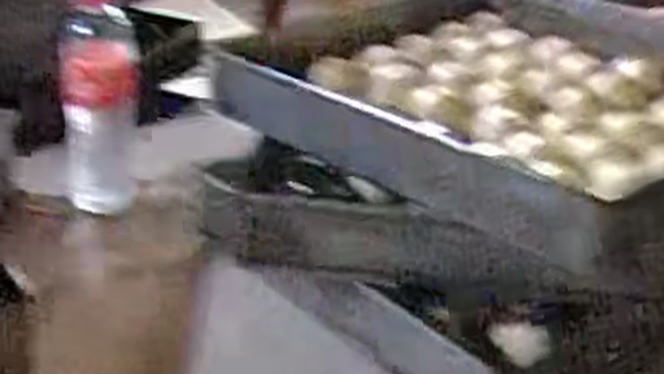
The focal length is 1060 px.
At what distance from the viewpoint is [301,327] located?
924 millimetres

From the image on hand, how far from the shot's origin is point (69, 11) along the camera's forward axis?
1.045 m

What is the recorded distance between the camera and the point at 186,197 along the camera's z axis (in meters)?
1.101

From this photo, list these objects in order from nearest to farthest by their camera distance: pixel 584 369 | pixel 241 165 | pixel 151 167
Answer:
pixel 584 369, pixel 241 165, pixel 151 167

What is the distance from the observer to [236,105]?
0.960 meters

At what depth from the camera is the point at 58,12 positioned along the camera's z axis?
1.051m

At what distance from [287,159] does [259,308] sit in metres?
0.134

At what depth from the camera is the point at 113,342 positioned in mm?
951

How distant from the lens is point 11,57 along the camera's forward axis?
1.123 metres

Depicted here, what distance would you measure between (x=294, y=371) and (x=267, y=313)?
0.056 metres

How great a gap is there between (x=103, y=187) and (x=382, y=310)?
13.96 inches

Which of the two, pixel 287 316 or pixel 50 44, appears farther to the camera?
pixel 50 44

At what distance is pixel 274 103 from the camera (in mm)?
918

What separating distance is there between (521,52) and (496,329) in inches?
13.56

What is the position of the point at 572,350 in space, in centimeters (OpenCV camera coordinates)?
(19.6, 13.3, 87.5)

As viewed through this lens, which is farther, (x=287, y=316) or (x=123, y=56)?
(x=123, y=56)

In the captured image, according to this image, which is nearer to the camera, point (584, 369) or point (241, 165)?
point (584, 369)

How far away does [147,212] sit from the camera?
43.33 inches

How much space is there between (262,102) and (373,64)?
0.494 feet

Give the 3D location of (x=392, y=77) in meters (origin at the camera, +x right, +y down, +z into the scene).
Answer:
(0.057, -0.104, 1.022)

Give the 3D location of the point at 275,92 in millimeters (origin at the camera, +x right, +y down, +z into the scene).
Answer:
(-49, -81, 911)

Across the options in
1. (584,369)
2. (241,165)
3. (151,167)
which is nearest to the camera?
(584,369)

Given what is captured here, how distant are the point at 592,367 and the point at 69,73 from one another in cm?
56.8
